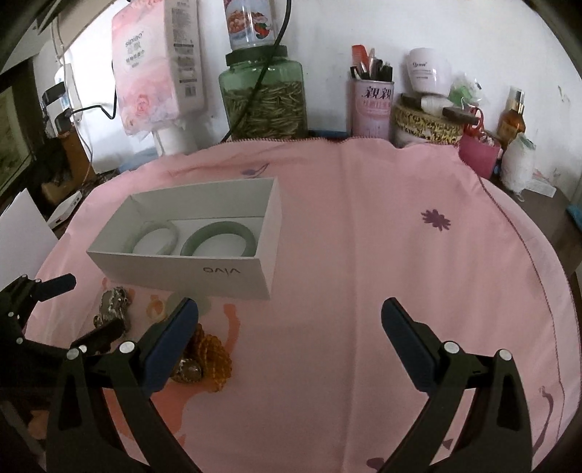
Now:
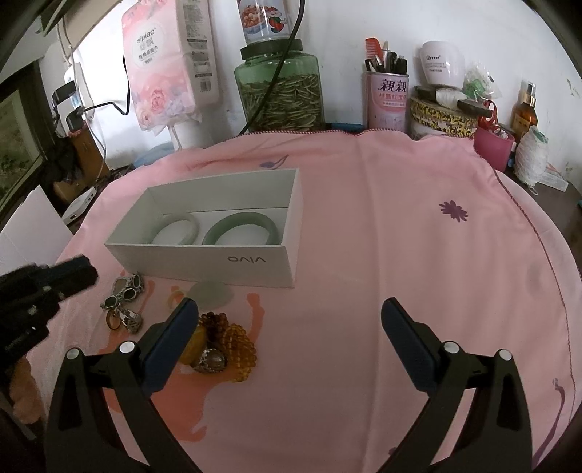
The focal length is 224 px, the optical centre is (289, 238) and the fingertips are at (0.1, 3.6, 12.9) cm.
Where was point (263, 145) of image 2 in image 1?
[245, 153]
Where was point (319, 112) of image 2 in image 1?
[301, 120]
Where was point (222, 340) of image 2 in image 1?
[198, 350]
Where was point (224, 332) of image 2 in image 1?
[199, 343]
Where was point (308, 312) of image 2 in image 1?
[283, 324]
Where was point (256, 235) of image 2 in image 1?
[234, 244]
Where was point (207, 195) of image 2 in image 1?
[186, 203]
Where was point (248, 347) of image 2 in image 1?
[223, 358]
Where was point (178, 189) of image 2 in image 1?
[159, 197]
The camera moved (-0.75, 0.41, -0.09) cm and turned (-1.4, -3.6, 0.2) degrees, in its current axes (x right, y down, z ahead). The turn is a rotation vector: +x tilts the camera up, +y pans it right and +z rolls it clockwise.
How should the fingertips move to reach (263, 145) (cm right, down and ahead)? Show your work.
Match in image 1: (245, 153)
Lens distortion: small
With the camera's turn undone = (245, 153) rotated by (1.4, 3.6, -0.2) degrees = (259, 148)
Shift in x = 259 - 263 = -4 px, too small to triangulate
Depth by eye ~ 26.4 cm
Right of the camera ~ -3.2 cm
Down from the camera ~ -11.6 cm
Offset = (right, down, depth) - fingertips = (-3.2, -11.6, 26.4) - (0.1, 3.6, 12.9) = (-3.3, -15.2, 13.5) cm
If I closed now, would that point be between the fingertips? no
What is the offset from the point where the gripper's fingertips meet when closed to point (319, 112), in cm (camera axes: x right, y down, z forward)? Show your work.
Match in image 1: (301, 120)
Lens distortion: too large to triangulate
Depth by eye ~ 26.9 cm
Right of the camera ~ 4.1 cm
Down from the camera ~ -17.1 cm
Offset = (right, down, depth) - fingertips = (4.1, -17.1, 26.9) - (0.1, 3.6, 12.9) = (4.0, -20.7, 14.0) cm
If I closed now, would that point be between the fingertips? no
